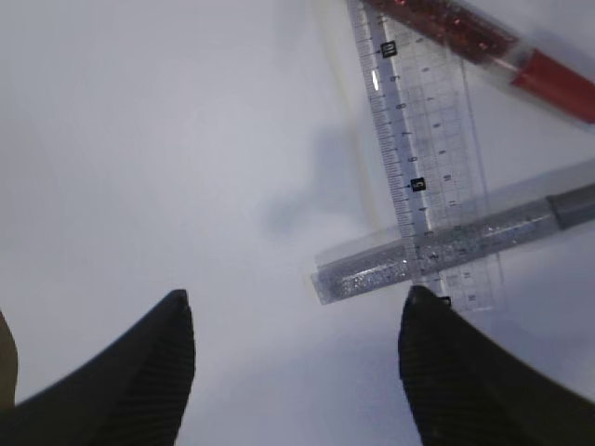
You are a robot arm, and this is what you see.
Vertically, in the tool's frame, how far is it from the tool tip's line to the red glue pen at (474, 37)?
Answer: Move 6.1 cm up.
What is the full left/right, up/down, forward/back move of the jaws toward the ruler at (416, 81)?
Answer: You'd move 4.4 cm to the right, 4.6 cm up and 6.5 cm forward.
Is the red glue pen at (474, 37) left or right of the robot hand?
Answer: My answer: right.
How far forward along the approach axis does the red glue pen at (474, 37) sit relative to the gripper's fingertips?
Answer: 6.5 cm in the pointing direction.
Does the silver glitter glue pen at (370, 269) lie on the left-hand or right-hand side of the gripper?
Answer: Right.
How far should I advance the hand so its fingertips are level with the silver glitter glue pen at (370, 269)?
Answer: 5.9 cm from the fingertips.
